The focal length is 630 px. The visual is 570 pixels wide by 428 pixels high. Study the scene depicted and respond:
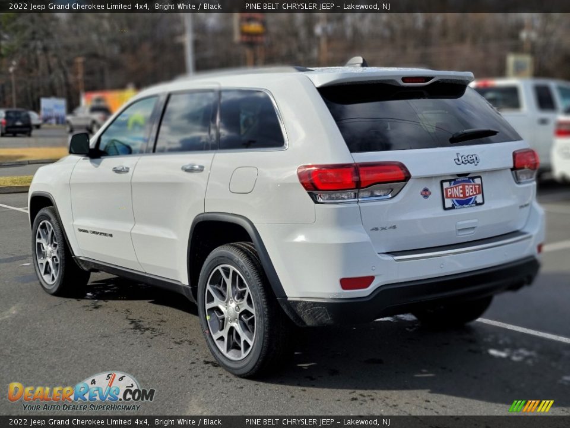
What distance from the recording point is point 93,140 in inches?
177

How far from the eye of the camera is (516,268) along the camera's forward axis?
147 inches

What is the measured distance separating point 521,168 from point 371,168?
1.20 meters

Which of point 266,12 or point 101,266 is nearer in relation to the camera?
point 101,266

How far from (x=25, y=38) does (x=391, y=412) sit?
3114mm

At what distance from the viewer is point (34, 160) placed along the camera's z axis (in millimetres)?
4039

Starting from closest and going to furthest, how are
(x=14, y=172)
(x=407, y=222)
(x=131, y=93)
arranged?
(x=407, y=222)
(x=14, y=172)
(x=131, y=93)

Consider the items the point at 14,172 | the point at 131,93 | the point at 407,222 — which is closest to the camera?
the point at 407,222

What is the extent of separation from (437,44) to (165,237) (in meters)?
25.2

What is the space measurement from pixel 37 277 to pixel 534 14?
36.6m

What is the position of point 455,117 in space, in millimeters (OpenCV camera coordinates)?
(1002, -563, 3729)

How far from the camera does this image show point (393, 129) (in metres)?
3.41

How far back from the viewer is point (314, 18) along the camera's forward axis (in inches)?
538

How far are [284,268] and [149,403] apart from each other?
97 cm

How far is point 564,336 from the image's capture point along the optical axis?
203 inches

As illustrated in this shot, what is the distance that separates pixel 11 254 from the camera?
4.05 m

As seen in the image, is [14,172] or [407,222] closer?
[407,222]

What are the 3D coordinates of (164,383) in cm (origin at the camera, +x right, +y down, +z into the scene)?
(-65, 92, 345)

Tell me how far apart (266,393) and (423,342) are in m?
1.39

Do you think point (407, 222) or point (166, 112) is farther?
point (166, 112)

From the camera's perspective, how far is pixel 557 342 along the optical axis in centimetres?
448

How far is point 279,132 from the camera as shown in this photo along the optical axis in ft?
11.4

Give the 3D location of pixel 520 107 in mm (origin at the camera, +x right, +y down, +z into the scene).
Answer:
(4525, -2037, 12203)
